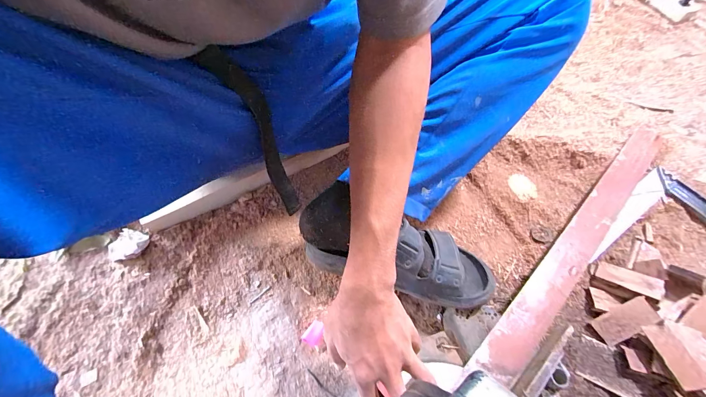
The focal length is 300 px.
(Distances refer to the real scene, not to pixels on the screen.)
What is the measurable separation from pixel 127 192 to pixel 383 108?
22.0cm

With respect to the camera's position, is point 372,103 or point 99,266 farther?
point 99,266

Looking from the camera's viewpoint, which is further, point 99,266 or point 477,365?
point 99,266

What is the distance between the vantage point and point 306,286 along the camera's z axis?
472 millimetres

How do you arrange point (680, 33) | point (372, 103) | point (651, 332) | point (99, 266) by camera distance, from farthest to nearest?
1. point (680, 33)
2. point (99, 266)
3. point (651, 332)
4. point (372, 103)

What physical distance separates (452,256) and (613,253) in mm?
318

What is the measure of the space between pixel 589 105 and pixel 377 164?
708 mm

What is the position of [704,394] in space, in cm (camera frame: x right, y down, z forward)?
(43.5, 24.3, 37.6)

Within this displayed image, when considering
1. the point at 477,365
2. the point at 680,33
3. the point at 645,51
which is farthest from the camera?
the point at 680,33

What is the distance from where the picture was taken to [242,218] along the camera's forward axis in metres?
0.517

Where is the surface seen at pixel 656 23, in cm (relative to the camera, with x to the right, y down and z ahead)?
(98.4, -56.8, 98.4)

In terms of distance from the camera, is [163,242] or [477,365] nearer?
[477,365]

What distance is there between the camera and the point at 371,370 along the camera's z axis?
11.87 inches

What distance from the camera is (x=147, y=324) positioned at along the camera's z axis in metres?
0.432

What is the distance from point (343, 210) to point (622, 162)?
0.586m

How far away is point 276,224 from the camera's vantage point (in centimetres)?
52.3

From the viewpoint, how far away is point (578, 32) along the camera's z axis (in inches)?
15.50

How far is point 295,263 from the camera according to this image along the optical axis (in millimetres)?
493

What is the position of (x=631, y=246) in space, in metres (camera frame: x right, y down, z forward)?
(0.480, 0.082, 0.523)

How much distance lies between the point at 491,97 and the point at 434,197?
0.152 m

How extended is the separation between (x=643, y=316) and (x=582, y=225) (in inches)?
5.79

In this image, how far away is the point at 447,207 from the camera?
1.814 feet

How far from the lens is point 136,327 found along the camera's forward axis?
0.428 m
